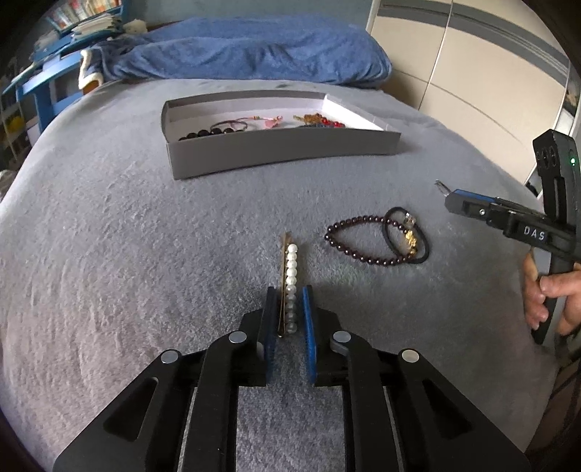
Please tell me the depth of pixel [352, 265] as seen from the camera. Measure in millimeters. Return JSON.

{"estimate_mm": 141}

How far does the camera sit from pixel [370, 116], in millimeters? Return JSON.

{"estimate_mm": 302}

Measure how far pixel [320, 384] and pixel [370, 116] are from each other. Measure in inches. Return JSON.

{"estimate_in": 14.3}

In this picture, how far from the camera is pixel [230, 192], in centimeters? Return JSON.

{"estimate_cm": 17.2}

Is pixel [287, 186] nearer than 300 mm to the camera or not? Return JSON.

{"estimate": true}

